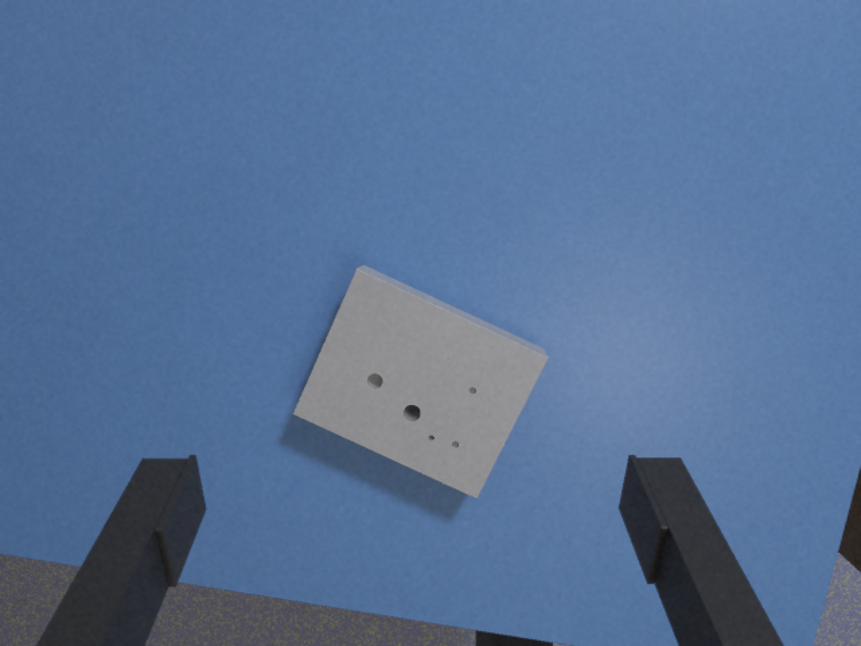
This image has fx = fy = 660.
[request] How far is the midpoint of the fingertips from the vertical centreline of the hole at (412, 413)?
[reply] 3 inches.
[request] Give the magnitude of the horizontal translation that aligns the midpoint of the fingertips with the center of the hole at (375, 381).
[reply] 3 inches.
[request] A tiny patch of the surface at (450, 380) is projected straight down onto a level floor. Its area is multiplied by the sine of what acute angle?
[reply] 90 deg.
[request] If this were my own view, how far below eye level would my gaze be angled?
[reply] 80 deg.
